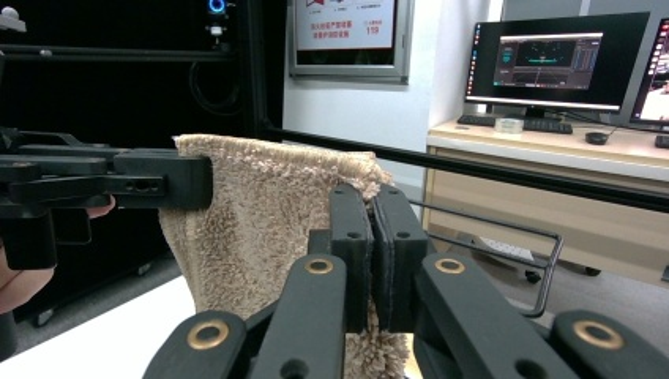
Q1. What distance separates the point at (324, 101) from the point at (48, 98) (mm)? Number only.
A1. 1019

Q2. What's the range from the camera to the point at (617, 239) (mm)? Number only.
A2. 1134

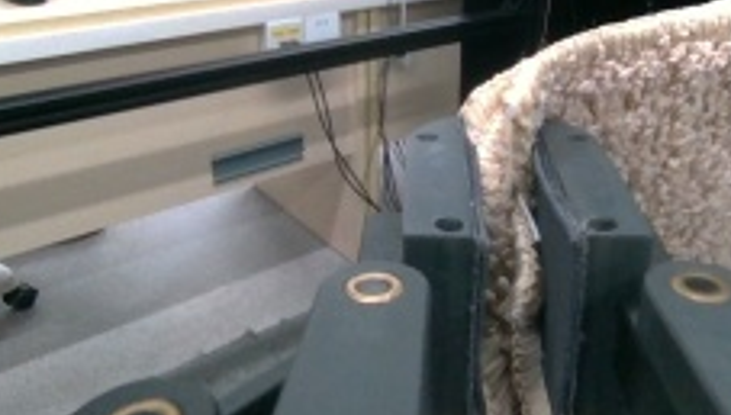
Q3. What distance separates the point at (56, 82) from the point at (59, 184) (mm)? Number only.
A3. 212

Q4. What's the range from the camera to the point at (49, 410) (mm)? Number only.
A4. 1423

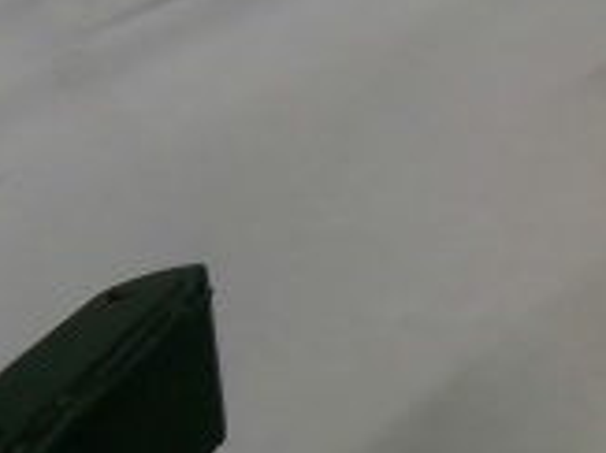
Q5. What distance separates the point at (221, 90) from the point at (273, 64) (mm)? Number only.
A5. 14

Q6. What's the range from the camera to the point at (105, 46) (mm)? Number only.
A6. 208

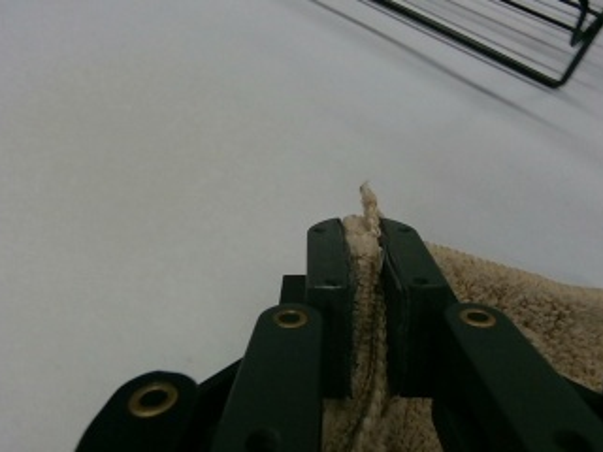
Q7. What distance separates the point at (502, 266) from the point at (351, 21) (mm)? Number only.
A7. 180

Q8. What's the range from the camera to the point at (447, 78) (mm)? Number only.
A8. 220

